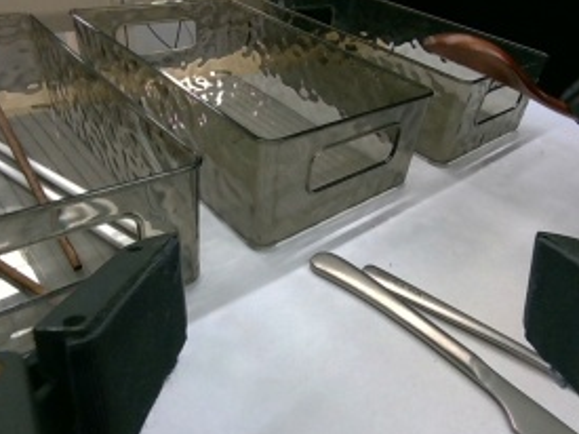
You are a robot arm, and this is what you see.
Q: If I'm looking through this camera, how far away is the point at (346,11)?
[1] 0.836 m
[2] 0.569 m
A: 2
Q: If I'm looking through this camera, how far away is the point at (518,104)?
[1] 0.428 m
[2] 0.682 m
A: 1
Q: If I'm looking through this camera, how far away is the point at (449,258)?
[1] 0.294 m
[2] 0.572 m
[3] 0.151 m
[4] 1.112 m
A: 1
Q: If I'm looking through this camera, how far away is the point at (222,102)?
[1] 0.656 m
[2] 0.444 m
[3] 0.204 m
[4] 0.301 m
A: 2
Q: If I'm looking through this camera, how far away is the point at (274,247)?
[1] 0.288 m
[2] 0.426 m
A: 1
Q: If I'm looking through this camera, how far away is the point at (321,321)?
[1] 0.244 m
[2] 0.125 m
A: 1
